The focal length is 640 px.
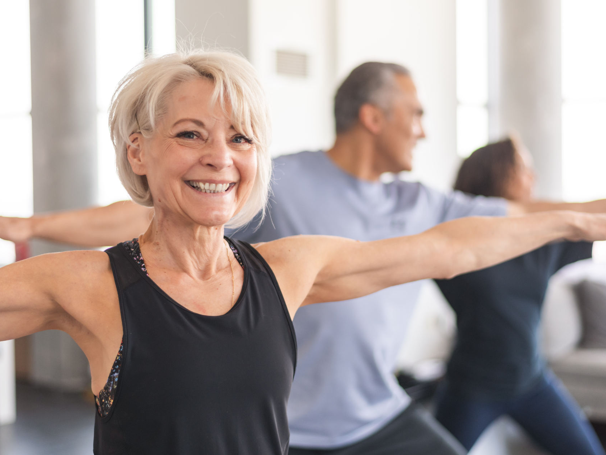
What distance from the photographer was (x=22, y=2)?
5.54 m

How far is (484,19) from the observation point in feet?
19.0

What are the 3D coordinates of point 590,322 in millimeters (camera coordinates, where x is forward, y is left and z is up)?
(3948, -1771, -586)

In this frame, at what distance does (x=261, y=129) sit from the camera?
1.08 m

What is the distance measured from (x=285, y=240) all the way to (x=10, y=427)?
11.0 feet

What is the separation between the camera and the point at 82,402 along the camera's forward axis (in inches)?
171

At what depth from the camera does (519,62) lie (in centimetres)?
530

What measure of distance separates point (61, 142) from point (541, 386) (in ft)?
12.0

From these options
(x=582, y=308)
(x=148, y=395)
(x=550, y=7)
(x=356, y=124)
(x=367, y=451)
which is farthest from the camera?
(x=550, y=7)

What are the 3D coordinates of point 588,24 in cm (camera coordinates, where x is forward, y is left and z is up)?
(549, -245, 174)

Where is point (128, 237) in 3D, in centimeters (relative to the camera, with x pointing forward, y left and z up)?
(160, 43, -2)

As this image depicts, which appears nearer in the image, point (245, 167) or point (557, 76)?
point (245, 167)

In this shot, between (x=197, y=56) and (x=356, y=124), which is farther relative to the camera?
(x=356, y=124)

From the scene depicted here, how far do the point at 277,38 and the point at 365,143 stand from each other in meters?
1.86

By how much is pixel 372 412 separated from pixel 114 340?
0.88 m

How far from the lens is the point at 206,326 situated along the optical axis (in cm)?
100

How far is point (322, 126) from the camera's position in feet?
12.6

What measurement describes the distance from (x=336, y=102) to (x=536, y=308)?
37.7 inches

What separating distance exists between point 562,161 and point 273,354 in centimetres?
483

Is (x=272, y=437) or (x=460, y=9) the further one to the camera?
(x=460, y=9)

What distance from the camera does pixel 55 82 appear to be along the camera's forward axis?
4.54 metres

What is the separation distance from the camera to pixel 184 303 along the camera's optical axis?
1.03 metres

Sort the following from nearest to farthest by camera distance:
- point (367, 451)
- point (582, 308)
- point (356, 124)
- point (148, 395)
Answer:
point (148, 395)
point (367, 451)
point (356, 124)
point (582, 308)
